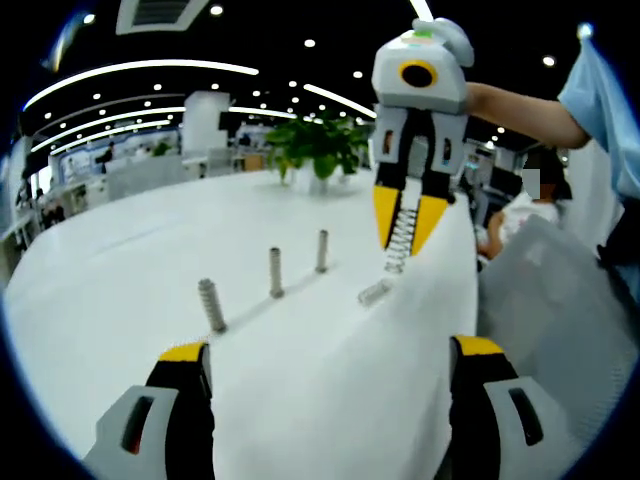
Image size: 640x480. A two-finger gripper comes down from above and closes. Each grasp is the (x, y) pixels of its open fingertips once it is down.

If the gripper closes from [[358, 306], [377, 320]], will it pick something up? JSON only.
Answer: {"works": false, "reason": "misses"}

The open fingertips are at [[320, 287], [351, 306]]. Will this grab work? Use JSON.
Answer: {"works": false, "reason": "misses"}

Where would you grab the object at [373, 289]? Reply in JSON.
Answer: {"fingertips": [[366, 284], [387, 297]]}

